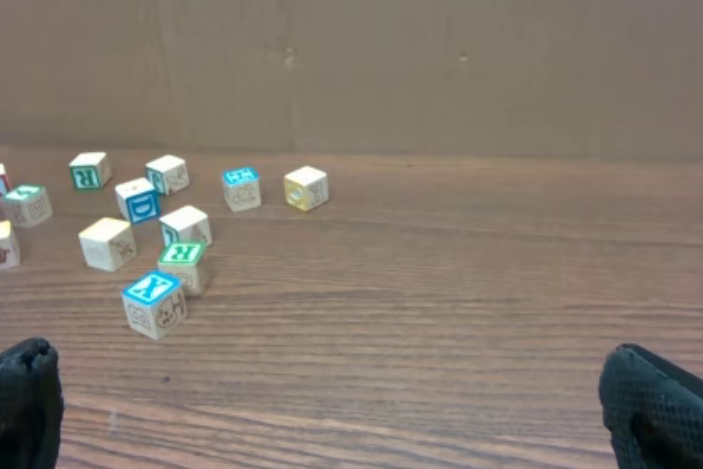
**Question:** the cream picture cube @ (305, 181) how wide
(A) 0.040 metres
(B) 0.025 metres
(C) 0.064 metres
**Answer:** (A) 0.040 metres

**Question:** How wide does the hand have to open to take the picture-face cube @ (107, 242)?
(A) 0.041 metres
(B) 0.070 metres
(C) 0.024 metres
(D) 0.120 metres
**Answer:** (A) 0.041 metres

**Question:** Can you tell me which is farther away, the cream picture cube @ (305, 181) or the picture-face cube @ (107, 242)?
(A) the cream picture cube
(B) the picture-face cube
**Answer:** (A) the cream picture cube

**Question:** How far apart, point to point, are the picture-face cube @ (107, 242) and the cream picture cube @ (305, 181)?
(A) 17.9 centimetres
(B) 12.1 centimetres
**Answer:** (A) 17.9 centimetres

